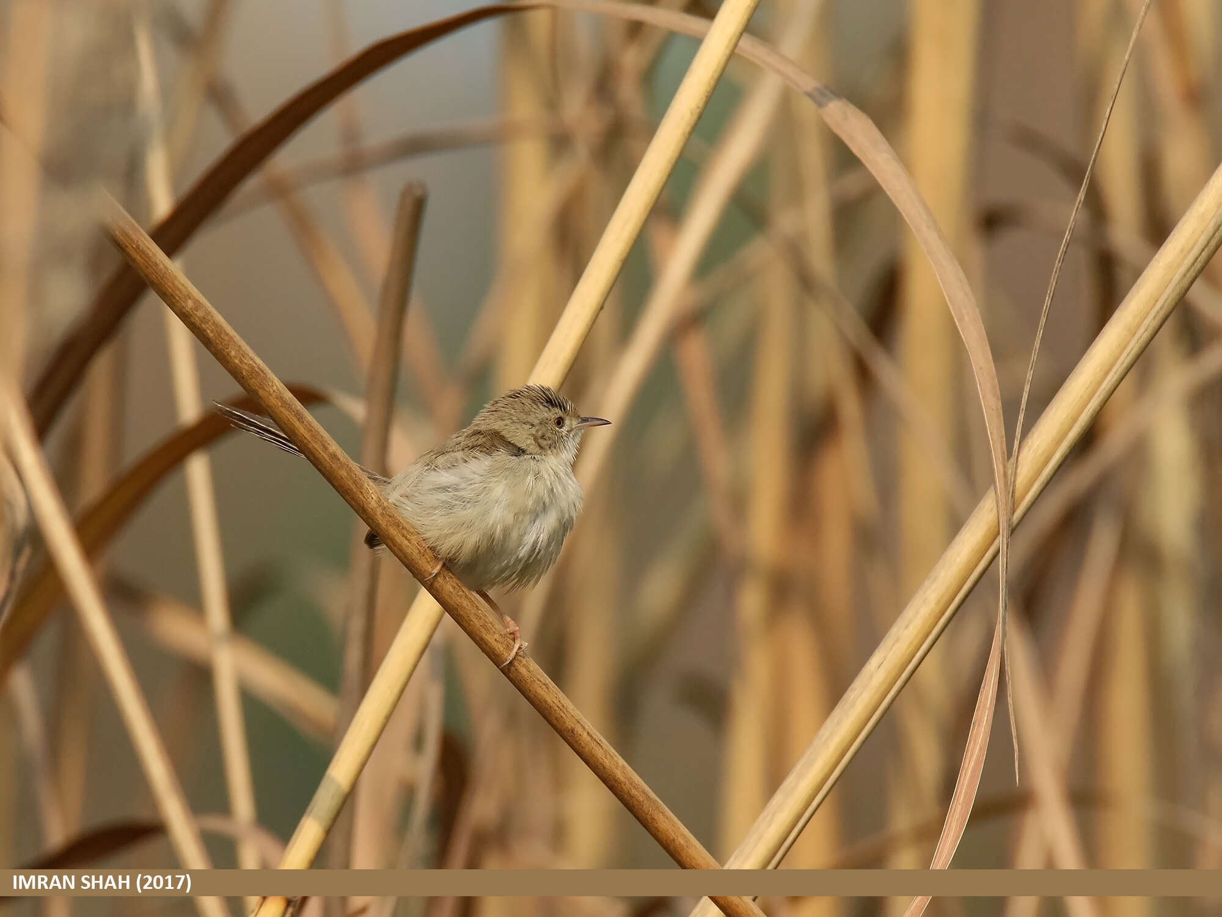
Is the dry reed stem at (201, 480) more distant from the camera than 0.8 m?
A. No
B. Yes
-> A
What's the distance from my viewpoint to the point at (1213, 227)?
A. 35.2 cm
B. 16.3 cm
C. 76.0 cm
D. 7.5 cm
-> A
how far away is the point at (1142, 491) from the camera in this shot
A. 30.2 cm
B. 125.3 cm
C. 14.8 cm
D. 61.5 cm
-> D
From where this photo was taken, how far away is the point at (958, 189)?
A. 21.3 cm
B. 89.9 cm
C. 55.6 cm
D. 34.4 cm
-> C
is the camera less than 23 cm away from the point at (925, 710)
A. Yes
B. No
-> B
